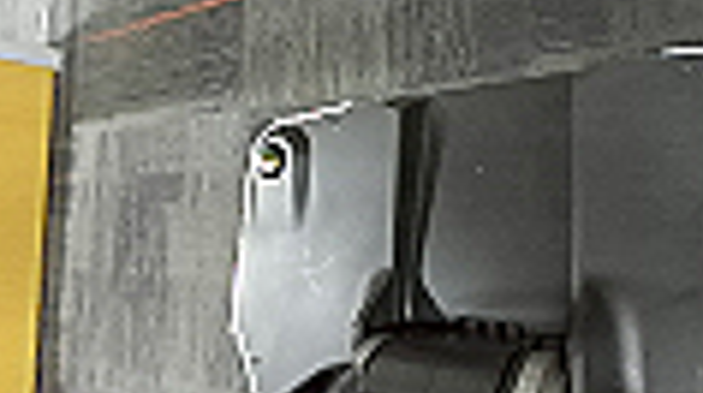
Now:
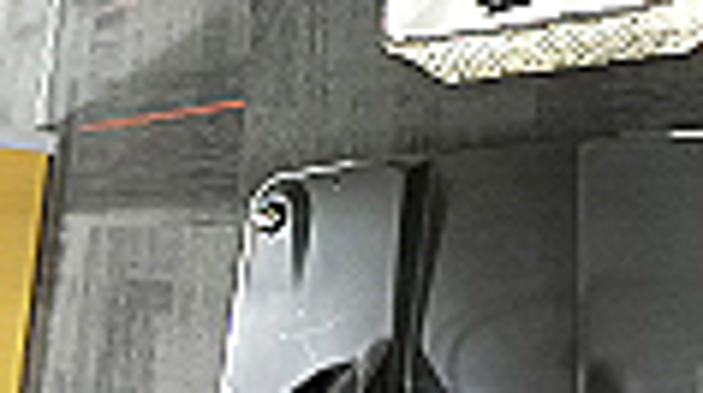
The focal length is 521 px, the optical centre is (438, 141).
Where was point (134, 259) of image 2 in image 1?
[142, 157]
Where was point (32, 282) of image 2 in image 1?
[46, 193]
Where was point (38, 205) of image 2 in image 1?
[47, 121]
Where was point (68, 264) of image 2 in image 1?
[79, 172]
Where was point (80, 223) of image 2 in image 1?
[89, 131]
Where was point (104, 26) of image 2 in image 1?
out of view
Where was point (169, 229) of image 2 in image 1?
[175, 123]
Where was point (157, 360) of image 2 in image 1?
[170, 245]
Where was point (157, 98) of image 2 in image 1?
[157, 2]
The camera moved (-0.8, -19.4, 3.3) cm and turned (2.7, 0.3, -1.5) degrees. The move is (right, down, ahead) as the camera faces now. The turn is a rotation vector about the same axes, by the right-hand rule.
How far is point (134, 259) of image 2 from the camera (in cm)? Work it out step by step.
Match in image 1: (142, 157)
Lens distortion: small
With the camera's turn undone = (142, 157) rotated by (-2.7, -0.3, 1.5) degrees = (137, 174)
Disparity in y = 174 − 259 = -85 px
Pixels from centre = 174 − 141 = 33 px
Depth = (focal length × move down − pixels from centre × move ahead) / disparity = (521 × (-19.4) − 33 × 3.3) / (-85) = (-10107.4 − 108.9) / (-85) = -10216.3 / (-85) = 120.2 cm
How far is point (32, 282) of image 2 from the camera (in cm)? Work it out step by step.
Match in image 1: (46, 193)
Lens distortion: small
With the camera's turn undone = (46, 193) rotated by (-2.7, -0.3, 1.5) degrees = (38, 208)
Disparity in y = 208 − 282 = -74 px
Pixels from centre = 208 − 141 = 67 px
Depth = (focal length × move down − pixels from centre × move ahead) / disparity = (521 × (-19.4) − 67 × 3.3) / (-74) = (-10107.4 − 221.1) / (-74) = -10328.5 / (-74) = 139.6 cm
